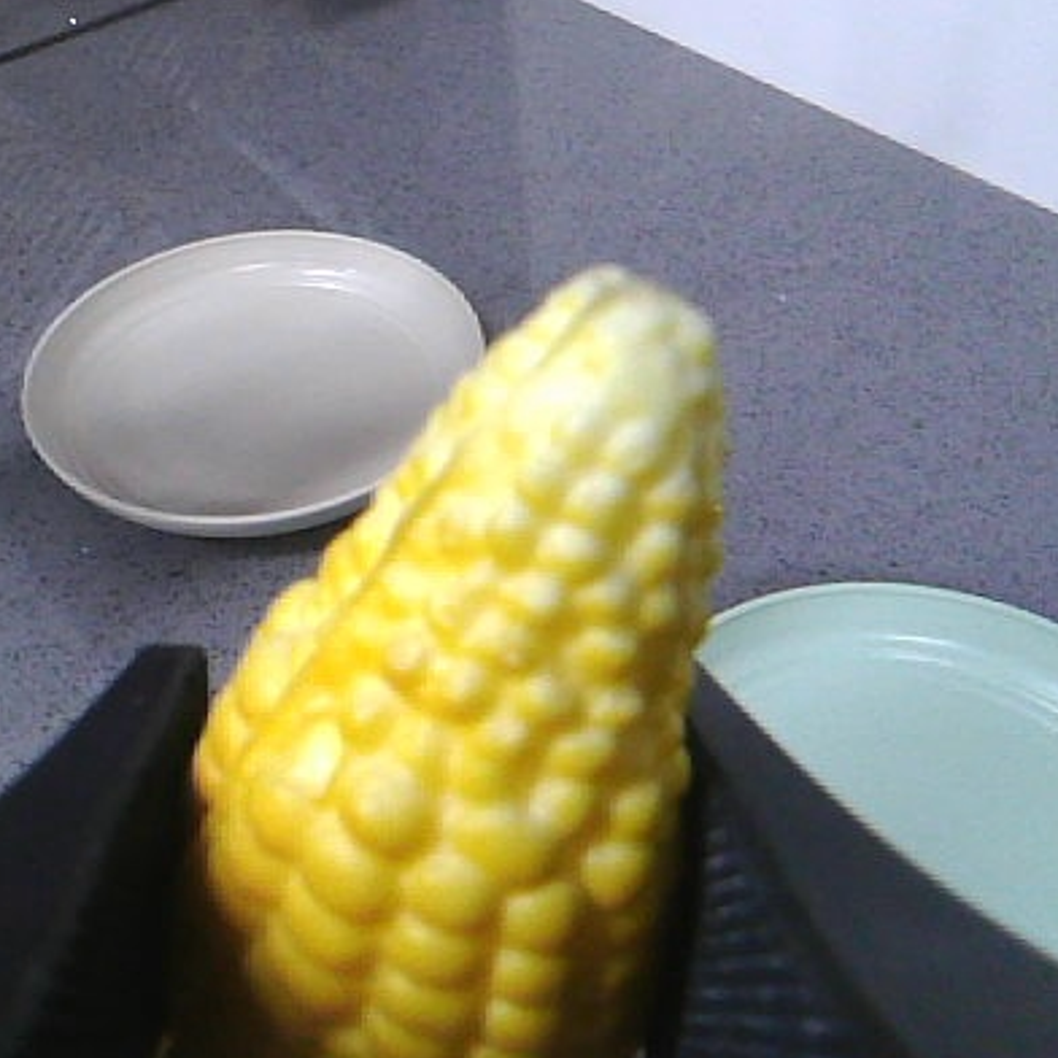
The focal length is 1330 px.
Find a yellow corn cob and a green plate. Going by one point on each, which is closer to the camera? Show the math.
Yellow corn cob: pixel (441, 770), depth ≈ 8.3 cm
Green plate: pixel (1035, 770), depth ≈ 42.6 cm
Comparison: 8.3 < 42.6
Closer to the camera: yellow corn cob
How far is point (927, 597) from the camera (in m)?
0.468
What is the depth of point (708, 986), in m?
0.090
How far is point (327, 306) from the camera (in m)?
0.656
